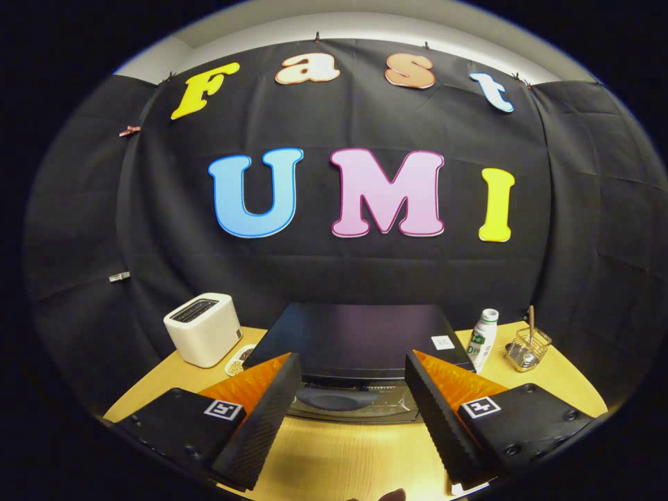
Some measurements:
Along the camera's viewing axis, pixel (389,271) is 0.72 m out.
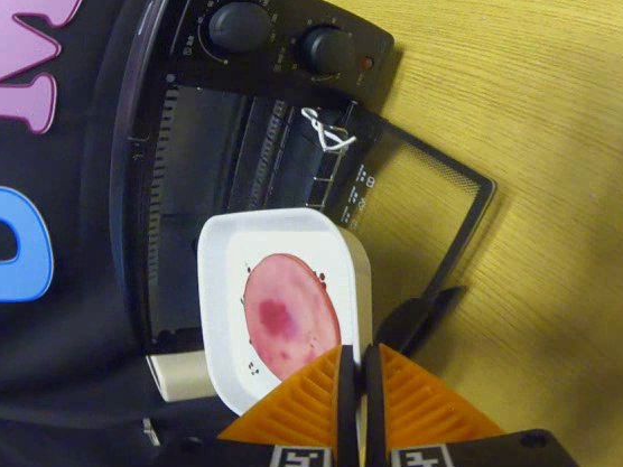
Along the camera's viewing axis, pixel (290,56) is 0.21 m out.
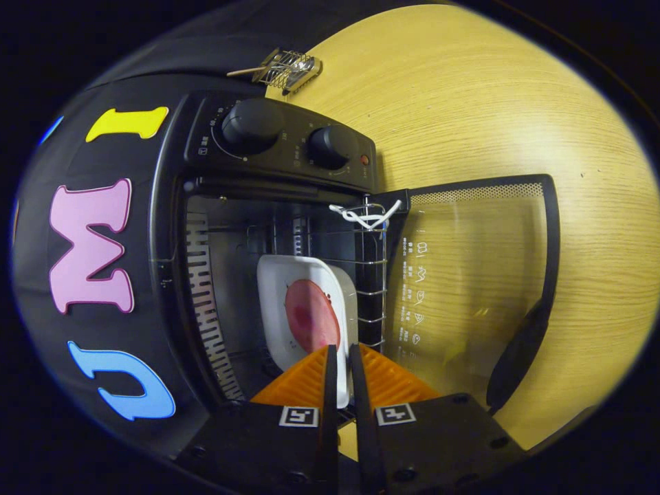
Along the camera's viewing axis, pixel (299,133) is 0.14 m out.
